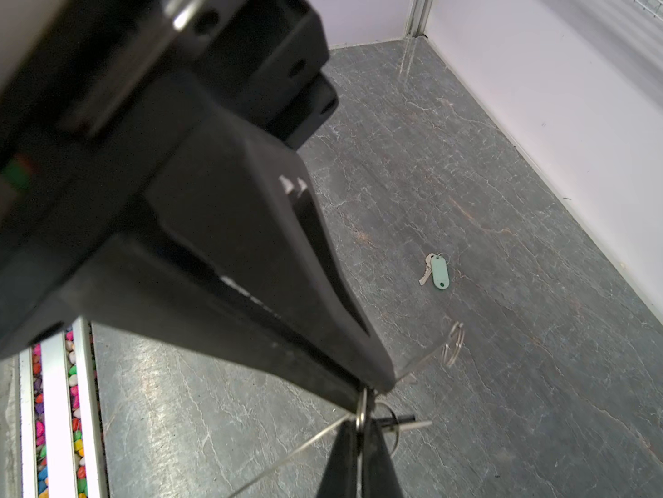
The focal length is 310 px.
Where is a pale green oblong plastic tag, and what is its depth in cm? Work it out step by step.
Position in the image: (438, 264)
Endpoints: (437, 255), (442, 289)
Span in pixels = sqrt((442 - 437)^2 + (289 - 255)^2) = 34 px
Physical span ≈ 4.7 cm
Distance from the camera = focal length * physical span / span in pixels = 310 * 4.7 / 34 = 42.9 cm
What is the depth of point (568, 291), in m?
0.453
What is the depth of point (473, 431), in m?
0.351
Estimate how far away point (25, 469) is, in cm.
28.4
